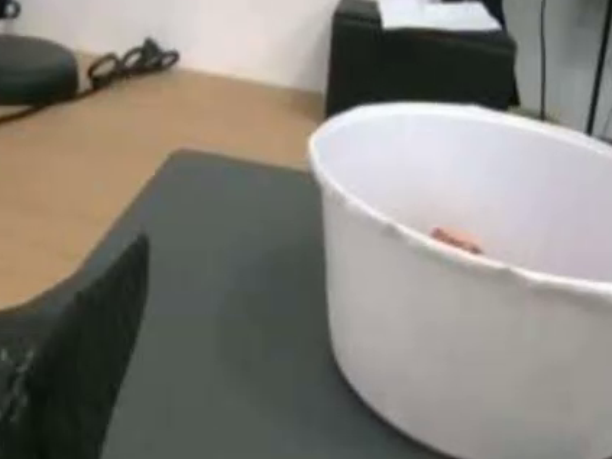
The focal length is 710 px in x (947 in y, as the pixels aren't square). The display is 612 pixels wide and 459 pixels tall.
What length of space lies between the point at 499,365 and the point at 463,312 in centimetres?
2.7

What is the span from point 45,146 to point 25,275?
0.19 metres

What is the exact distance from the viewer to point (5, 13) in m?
0.74

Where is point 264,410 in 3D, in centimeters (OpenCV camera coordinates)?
(-2.1, 7.2, 37.2)

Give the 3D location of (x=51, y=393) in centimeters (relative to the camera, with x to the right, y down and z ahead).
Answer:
(-3.3, 1.6, 9.5)

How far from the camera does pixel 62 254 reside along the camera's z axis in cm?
48.5

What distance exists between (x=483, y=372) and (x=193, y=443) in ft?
0.47

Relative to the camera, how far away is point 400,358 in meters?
0.34

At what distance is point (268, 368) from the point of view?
402 millimetres

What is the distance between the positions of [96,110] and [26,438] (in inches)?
26.37

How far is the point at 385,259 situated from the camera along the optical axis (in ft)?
1.06

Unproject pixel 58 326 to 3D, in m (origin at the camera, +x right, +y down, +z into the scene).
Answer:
(-0.034, 0.010, 0.099)

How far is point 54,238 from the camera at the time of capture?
50.3 centimetres

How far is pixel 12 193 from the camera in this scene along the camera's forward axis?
0.55 meters

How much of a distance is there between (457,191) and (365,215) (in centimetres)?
18.2

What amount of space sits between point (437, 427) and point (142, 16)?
0.70m

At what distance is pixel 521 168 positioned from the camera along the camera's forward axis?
0.48 m

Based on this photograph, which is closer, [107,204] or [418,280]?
[418,280]

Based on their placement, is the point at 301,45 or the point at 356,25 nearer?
the point at 356,25

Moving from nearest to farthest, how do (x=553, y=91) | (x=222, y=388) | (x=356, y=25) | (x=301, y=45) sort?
(x=222, y=388) → (x=356, y=25) → (x=301, y=45) → (x=553, y=91)

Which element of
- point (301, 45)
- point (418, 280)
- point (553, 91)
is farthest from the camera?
point (553, 91)

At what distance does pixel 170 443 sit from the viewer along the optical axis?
34.6 cm

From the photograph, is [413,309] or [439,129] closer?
[413,309]
